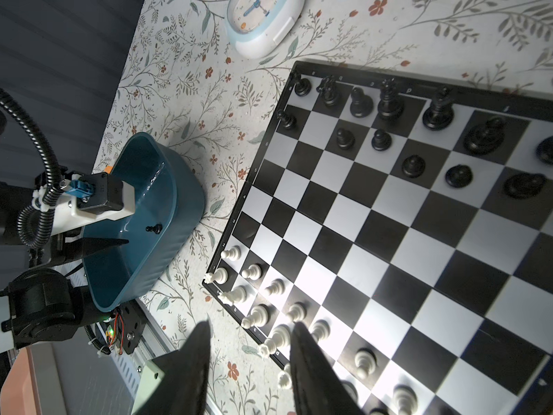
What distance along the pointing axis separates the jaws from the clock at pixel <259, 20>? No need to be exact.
11 inches
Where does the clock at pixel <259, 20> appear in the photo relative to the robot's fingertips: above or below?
above
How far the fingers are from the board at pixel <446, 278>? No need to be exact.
7 inches
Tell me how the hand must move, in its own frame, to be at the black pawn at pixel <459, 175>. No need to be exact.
6 inches to the right, 1 inch up, 4 inches forward
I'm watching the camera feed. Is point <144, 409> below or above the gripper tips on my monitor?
below
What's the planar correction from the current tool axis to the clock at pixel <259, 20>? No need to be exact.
1 inch to the right and 6 inches up
